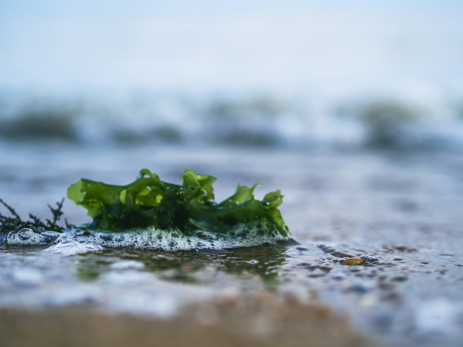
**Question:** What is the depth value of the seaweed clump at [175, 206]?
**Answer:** The z-distance from the camera to the seaweed clump at [175, 206] is 41.6 cm.

